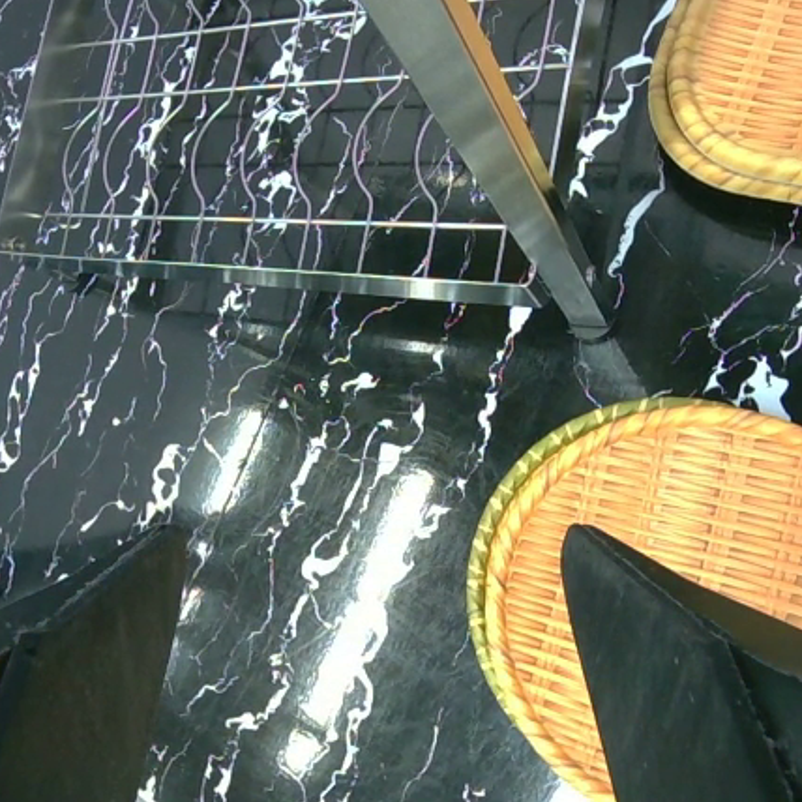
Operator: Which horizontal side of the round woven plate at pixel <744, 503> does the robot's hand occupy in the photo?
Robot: left
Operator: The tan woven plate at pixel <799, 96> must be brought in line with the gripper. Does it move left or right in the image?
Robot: left
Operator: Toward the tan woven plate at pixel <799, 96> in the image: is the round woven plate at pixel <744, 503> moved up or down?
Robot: up
